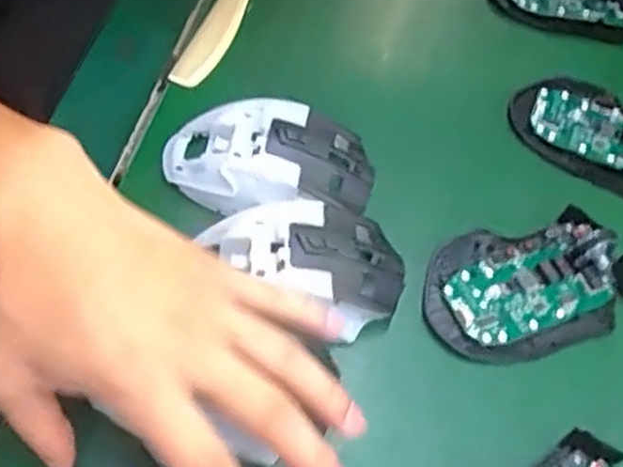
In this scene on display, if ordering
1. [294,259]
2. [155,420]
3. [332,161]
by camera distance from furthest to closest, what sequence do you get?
1. [332,161]
2. [294,259]
3. [155,420]

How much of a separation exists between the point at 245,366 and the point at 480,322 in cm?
15.4

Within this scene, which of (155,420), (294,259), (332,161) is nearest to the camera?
(155,420)

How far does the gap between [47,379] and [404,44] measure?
412mm

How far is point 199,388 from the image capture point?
0.27m

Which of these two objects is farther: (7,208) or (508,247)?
(508,247)

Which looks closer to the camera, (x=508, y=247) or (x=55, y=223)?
(x=55, y=223)

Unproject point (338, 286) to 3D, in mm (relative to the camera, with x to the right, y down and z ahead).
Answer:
(13, 26, 363)

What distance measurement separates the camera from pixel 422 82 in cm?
58.6

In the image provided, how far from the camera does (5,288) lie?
26.2cm

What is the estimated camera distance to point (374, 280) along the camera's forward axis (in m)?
0.38

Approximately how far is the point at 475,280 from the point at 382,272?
2.15 inches

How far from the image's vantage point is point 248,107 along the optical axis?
16.05 inches

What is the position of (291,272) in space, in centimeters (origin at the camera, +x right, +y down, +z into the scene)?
(-1.0, 1.9, 36.0)

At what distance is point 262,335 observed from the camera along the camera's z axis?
29.3 centimetres

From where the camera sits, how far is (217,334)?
0.28m

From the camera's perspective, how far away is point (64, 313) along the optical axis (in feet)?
0.85

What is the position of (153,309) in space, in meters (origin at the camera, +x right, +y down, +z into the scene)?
(-0.059, 0.028, 0.269)

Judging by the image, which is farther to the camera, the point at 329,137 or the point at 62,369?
the point at 329,137

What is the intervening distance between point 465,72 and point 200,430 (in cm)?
38.5

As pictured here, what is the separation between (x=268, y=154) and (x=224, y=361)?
0.15 metres

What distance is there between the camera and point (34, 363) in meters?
0.27

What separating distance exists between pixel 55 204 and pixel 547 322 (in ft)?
0.84
